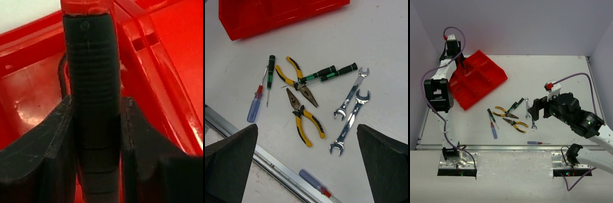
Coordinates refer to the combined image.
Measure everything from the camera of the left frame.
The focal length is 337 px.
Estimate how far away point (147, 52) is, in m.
0.205
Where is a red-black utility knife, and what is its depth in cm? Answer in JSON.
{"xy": [88, 54], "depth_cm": 10.8}
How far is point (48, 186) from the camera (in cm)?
7.3
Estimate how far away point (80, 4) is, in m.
0.100
